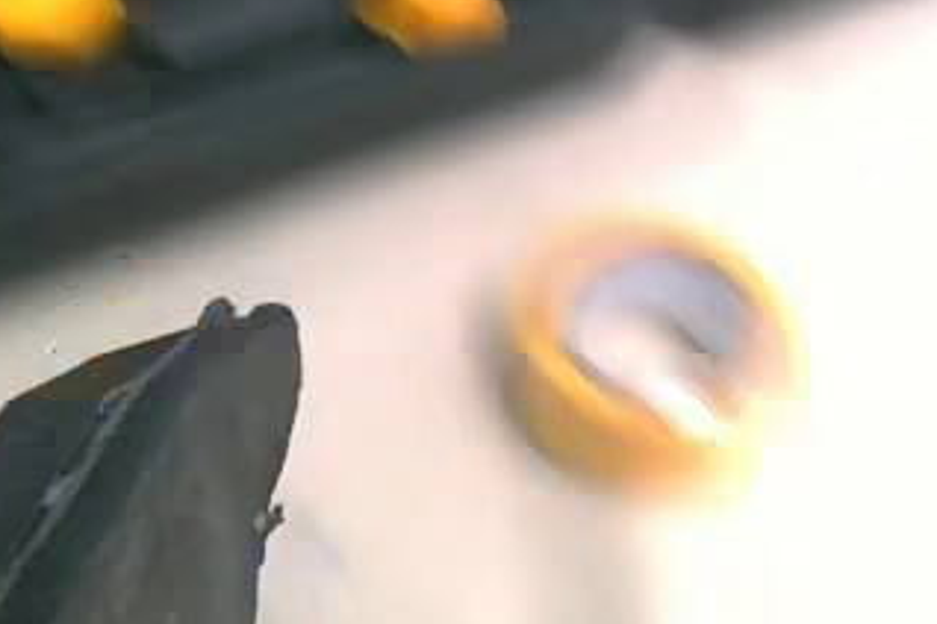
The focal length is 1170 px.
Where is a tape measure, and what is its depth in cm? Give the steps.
Location: (652, 337)
Edge pixels: (517, 354), (797, 354)
Size in pixels = 797 - 517 = 280 px
Actual size: about 4.9 cm
Distance from the camera = focal length * actual size / size in pixels = 1170 * 4.9 / 280 = 20.5 cm
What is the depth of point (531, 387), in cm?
18.9
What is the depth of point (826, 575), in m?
0.182
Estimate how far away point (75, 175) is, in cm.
18.0
